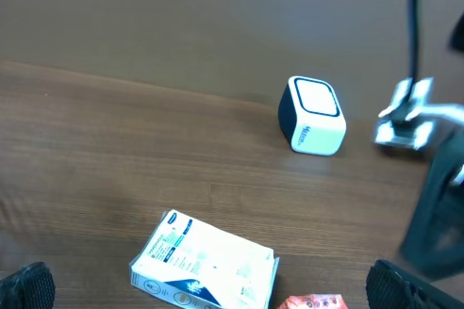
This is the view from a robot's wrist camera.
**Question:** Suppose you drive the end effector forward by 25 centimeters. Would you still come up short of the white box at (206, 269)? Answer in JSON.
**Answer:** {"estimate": false}

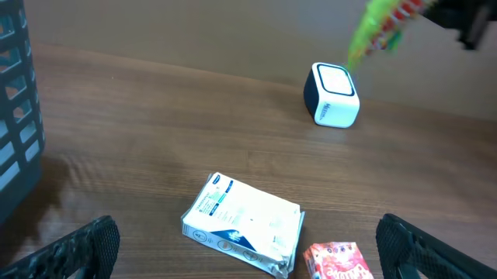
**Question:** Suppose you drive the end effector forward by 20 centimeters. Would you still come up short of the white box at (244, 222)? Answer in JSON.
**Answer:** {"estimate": false}

